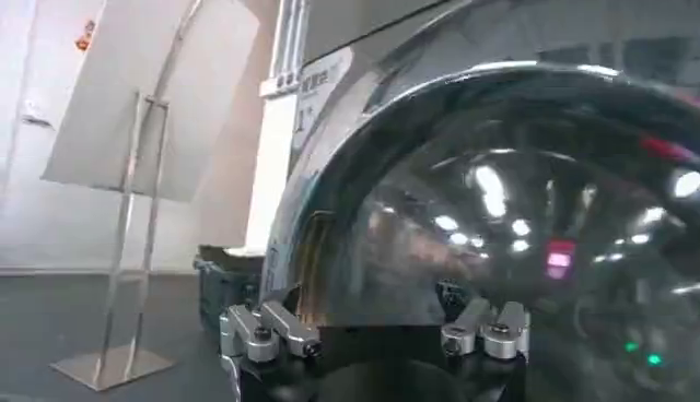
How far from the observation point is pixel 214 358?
1558 millimetres

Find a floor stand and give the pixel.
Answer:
(132,219)
